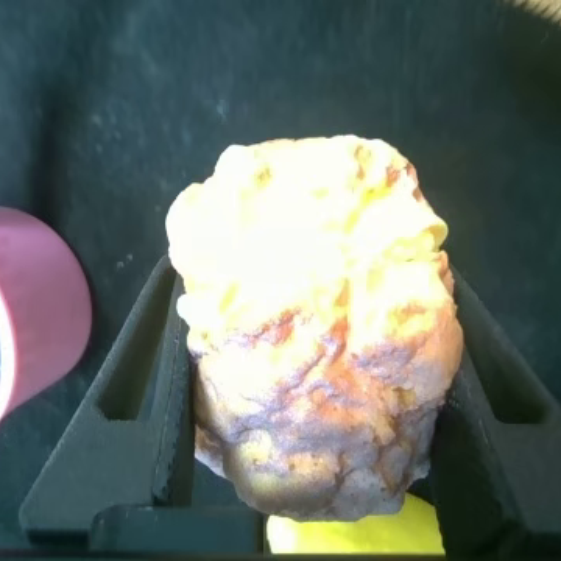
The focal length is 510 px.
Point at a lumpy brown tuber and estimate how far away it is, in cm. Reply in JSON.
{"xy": [314, 320], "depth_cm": 9.3}
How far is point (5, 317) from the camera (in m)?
0.163
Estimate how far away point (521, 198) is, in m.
0.160
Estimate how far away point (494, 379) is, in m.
0.100
